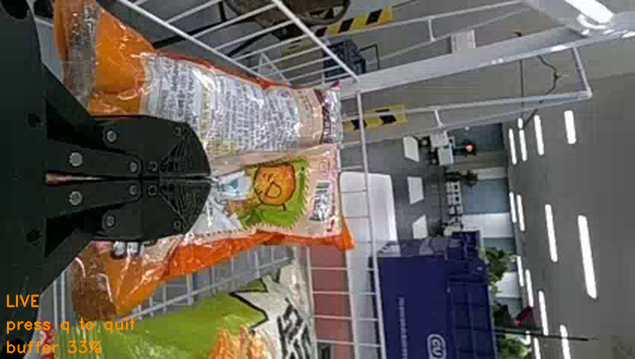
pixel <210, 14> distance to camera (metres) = 1.96
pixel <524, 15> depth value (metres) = 1.66
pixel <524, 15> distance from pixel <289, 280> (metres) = 1.96
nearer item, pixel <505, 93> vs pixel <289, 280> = pixel <289, 280>
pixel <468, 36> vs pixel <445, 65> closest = pixel <445, 65>
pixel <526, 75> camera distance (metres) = 1.65
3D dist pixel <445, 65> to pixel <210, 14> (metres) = 2.04
